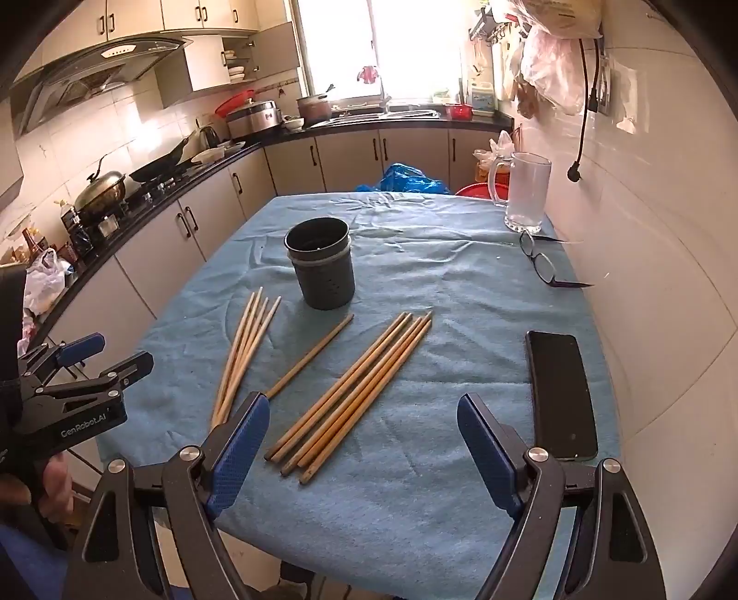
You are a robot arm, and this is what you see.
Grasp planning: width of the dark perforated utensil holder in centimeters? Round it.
7 cm
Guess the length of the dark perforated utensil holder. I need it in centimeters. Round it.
12 cm
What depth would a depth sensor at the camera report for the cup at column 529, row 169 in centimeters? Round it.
39 cm
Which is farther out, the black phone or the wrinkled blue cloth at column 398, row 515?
The black phone
